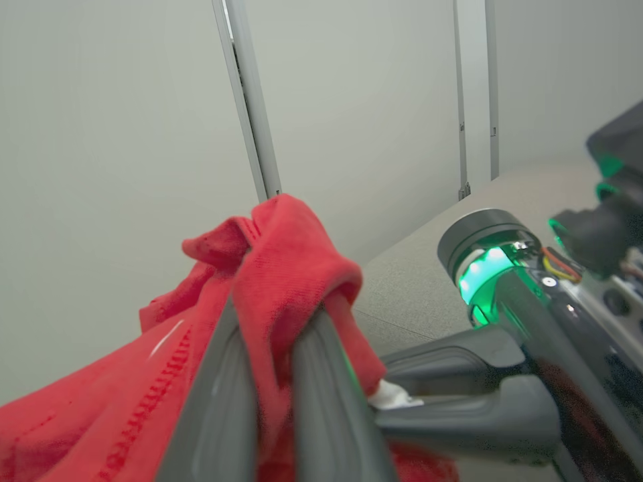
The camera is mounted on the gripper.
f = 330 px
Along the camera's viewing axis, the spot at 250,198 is 75 centimetres out.
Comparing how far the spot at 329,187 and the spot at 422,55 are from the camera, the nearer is the spot at 329,187.
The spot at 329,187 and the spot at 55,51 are 67 centimetres apart.
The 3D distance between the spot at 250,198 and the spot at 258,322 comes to 71 centimetres.
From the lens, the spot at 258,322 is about 7 centimetres away.
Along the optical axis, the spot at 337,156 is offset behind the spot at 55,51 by 50 centimetres.
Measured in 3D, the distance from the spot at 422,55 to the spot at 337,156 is 55 centimetres.
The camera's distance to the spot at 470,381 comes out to 11 centimetres.
